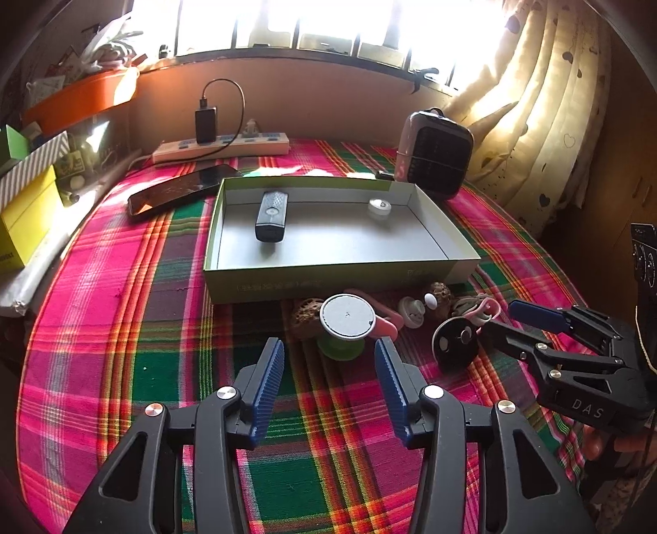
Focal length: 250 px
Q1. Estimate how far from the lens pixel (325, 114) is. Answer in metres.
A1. 0.502 metres.

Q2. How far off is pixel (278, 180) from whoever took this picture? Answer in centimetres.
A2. 26.1 centimetres.

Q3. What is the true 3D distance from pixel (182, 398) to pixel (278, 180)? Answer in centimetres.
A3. 23.0 centimetres.

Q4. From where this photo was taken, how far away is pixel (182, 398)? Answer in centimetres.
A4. 12.5 centimetres.

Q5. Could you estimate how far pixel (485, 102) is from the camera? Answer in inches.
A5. 17.0 inches.

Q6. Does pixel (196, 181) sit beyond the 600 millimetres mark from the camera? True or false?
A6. False.

